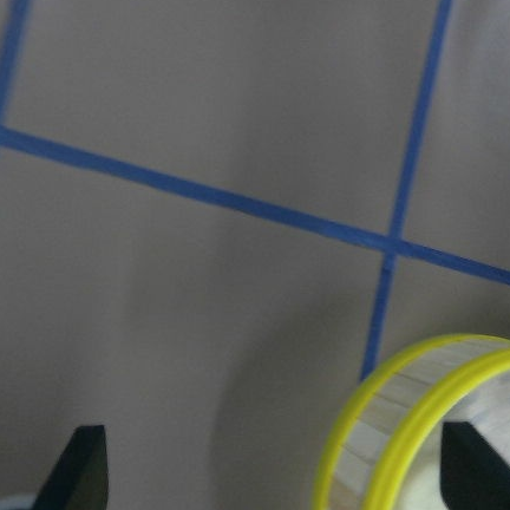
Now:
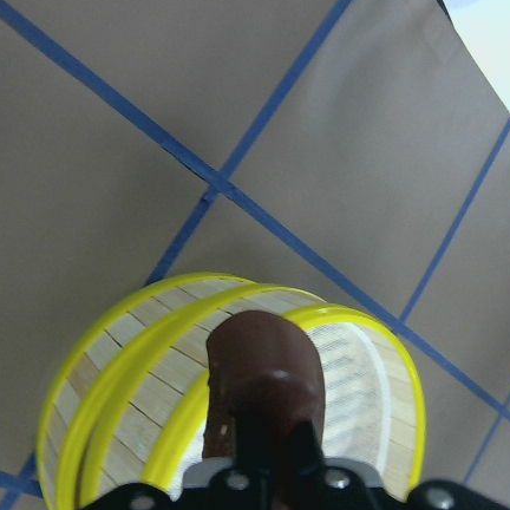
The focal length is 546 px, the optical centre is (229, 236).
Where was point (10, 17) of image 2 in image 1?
[142, 181]
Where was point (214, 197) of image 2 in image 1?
[393, 263]
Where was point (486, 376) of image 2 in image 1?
out of view
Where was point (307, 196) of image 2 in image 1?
[489, 217]
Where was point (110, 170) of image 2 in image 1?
[283, 281]
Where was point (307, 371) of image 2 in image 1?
moved
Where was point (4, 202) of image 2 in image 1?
[199, 355]
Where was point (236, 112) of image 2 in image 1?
[382, 167]
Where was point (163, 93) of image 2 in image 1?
[304, 183]
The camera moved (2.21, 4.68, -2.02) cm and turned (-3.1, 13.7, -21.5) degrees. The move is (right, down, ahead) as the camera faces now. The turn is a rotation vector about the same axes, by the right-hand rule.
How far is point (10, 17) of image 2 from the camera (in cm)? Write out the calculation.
In image 1: (142, 181)
Lens distortion: small
With the camera's turn undone = (142, 181) rotated by (3.1, -13.7, 21.5) degrees = (37, 91)
Shift in y = 91 - 17 = 74 px
Pixels from centre = 91 - 236 = -145 px
Depth = (focal length · move down - pixels from centre · move ahead) / shift = (546 · 4.68 - (-145) · (-2.02)) / 74 = (2555.28 - 292.9) / 74 = 2262.38 / 74 = 30.6 cm
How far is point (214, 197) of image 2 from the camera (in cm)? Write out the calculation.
In image 1: (393, 263)
Lens distortion: small
With the camera's turn undone = (393, 263) rotated by (3.1, -13.7, 21.5) degrees = (246, 266)
Shift in y = 266 - 197 = 69 px
Pixels from centre = 266 - 236 = 30 px
Depth = (focal length · move down - pixels from centre · move ahead) / shift = (546 · 4.68 - 30 · (-2.02)) / 69 = (2555.28 - (-60.6)) / 69 = 2615.88 / 69 = 37.9 cm
